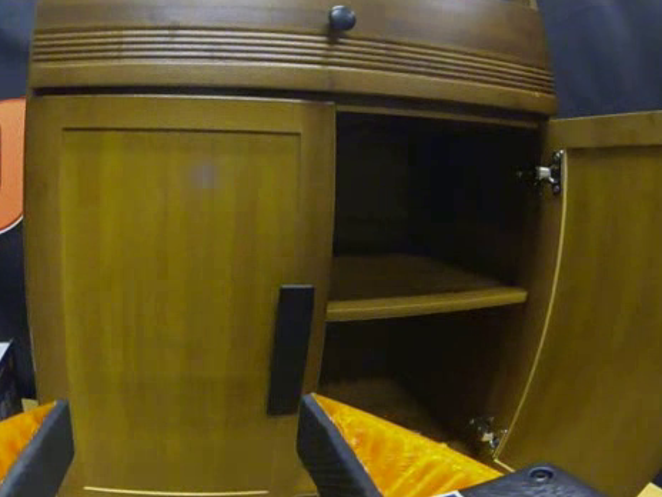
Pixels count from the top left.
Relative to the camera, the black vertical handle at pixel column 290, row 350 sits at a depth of 395 mm.
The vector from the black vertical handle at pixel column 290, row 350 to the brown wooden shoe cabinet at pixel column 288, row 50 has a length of 299 mm.
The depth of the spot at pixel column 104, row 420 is 377 mm.
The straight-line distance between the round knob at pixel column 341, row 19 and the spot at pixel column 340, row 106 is 91 mm.
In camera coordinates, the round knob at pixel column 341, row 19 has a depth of 361 mm.
